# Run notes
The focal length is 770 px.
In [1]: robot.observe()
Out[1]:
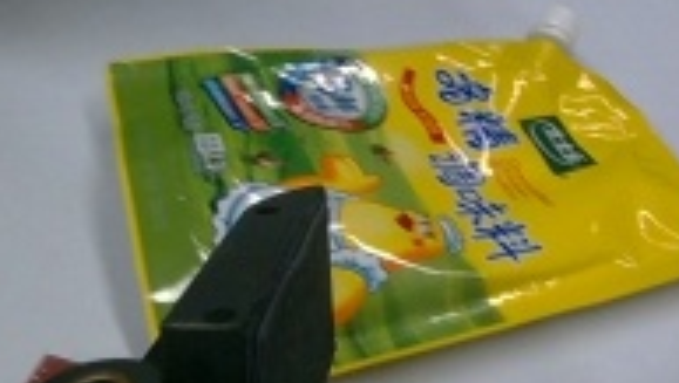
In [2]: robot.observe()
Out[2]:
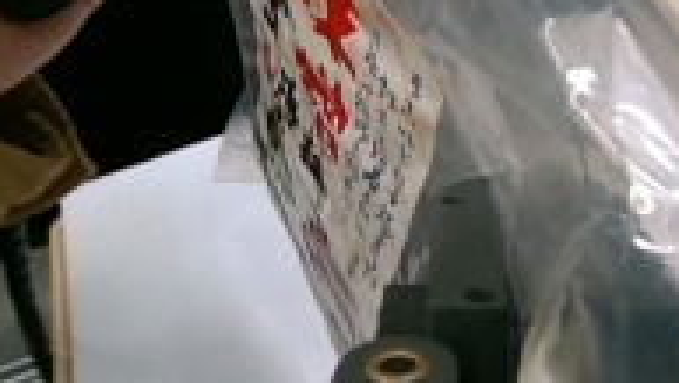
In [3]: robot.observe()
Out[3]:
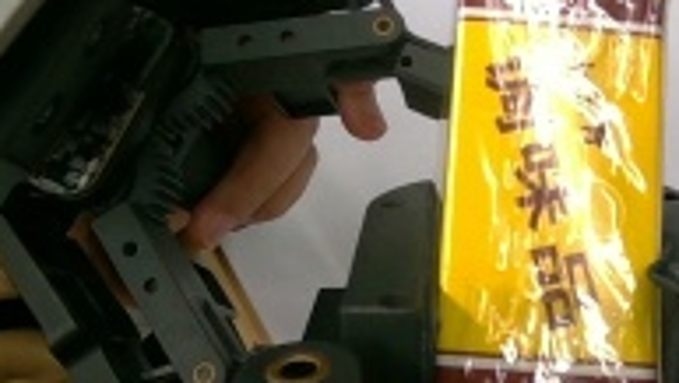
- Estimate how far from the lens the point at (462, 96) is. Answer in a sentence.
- Looking through the camera, the point at (462, 96) is about 9.3cm away.
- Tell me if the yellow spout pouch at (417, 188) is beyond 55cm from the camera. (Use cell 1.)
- No.
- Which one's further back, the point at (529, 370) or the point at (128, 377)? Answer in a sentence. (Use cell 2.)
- Given the point at (529, 370) and the point at (128, 377), the farther one from the lens is the point at (128, 377).
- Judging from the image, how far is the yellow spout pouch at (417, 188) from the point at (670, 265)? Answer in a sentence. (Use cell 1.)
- The straight-line distance between the yellow spout pouch at (417, 188) and the point at (670, 265) is 9.2cm.
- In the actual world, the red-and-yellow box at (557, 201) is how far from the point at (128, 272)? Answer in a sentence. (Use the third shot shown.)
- As the crow flies, the red-and-yellow box at (557, 201) to the point at (128, 272) is 11.6cm.
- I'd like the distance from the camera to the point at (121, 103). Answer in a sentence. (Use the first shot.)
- The point at (121, 103) lies at roughly 28.4cm from the camera.
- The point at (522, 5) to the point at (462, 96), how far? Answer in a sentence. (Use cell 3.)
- The vector from the point at (522, 5) to the point at (462, 96) has a length of 1.5cm.
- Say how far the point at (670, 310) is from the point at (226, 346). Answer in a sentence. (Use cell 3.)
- In the real scene, the point at (670, 310) and the point at (226, 346) are separated by 11.1cm, point to point.
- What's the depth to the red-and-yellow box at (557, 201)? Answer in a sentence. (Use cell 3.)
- In camera coordinates, the red-and-yellow box at (557, 201) has a depth of 8.9cm.
